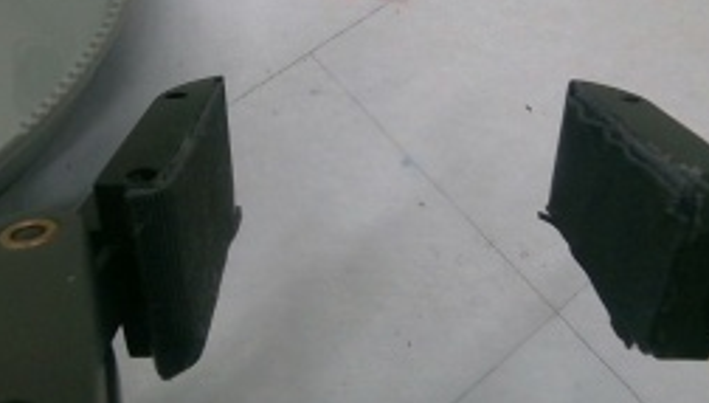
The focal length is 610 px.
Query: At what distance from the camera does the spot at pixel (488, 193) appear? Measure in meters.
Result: Around 0.151 m.
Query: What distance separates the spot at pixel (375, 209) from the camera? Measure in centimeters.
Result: That's 14.9 cm.
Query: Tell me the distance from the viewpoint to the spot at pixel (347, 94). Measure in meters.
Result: Depth: 0.163 m.
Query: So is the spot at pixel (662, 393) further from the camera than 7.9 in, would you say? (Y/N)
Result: N
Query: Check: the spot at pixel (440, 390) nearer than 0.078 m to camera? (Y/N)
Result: N
